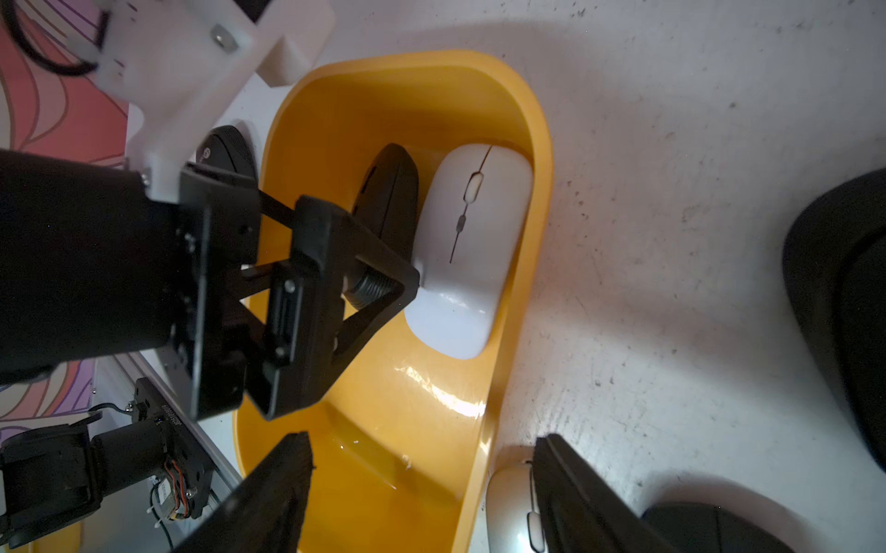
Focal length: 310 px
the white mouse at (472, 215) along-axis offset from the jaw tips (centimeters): 9.5
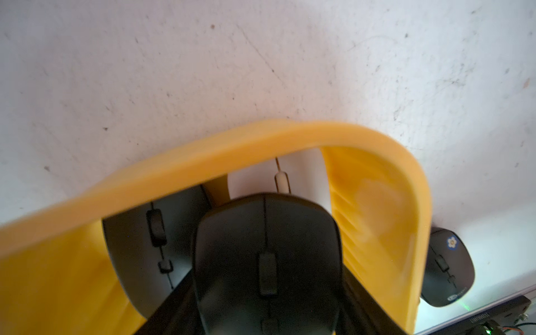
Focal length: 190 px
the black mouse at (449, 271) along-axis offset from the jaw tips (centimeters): 4.8
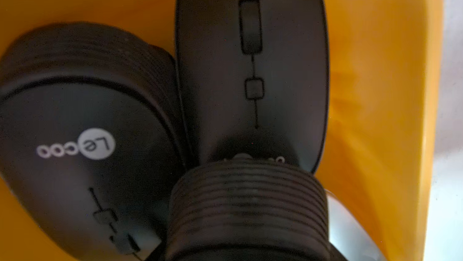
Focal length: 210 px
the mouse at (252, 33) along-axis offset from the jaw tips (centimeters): 1.9
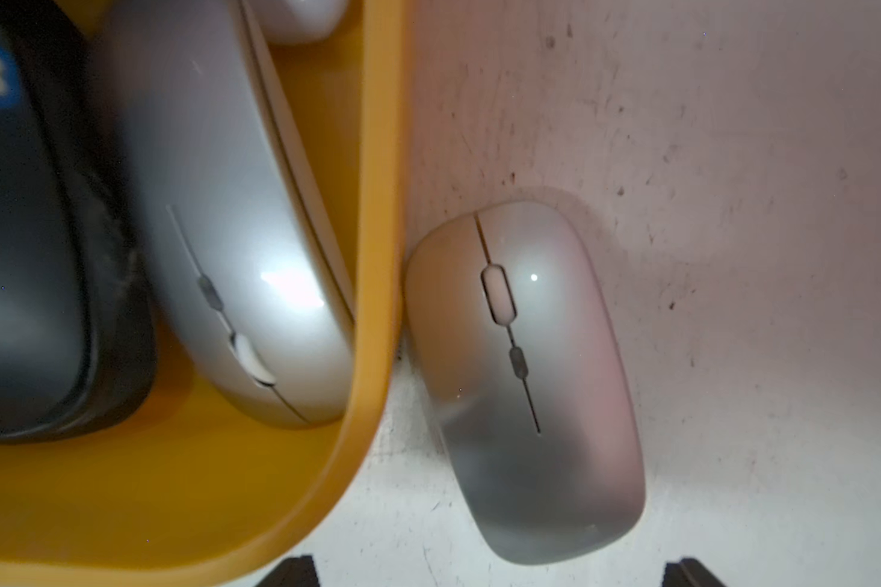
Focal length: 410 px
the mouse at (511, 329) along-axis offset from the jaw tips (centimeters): 4.1
